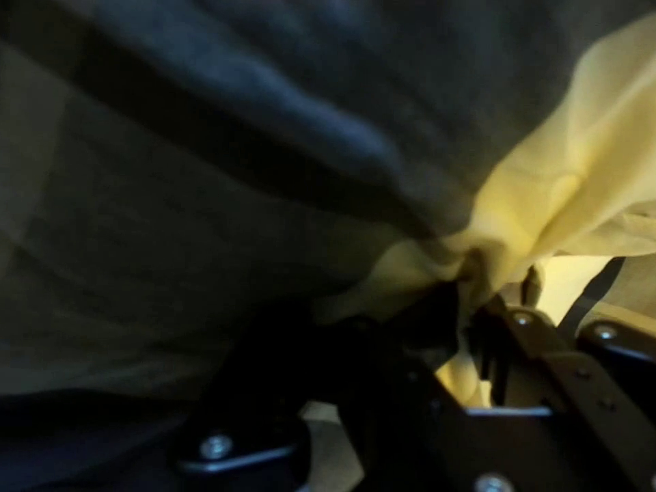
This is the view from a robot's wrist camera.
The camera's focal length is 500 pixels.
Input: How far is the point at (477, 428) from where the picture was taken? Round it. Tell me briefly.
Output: It's 8 centimetres away.
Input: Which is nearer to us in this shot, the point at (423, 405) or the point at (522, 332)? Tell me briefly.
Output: the point at (423, 405)
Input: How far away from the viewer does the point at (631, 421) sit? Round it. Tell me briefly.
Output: About 8 centimetres.
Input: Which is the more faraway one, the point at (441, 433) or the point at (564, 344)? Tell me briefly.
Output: The point at (564, 344) is farther.
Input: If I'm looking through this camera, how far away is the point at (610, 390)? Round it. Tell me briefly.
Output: Roughly 9 centimetres.
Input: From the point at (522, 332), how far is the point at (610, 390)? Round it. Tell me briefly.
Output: My estimate is 3 centimetres.
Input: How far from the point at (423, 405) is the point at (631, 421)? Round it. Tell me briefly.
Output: About 3 centimetres, straight-line.
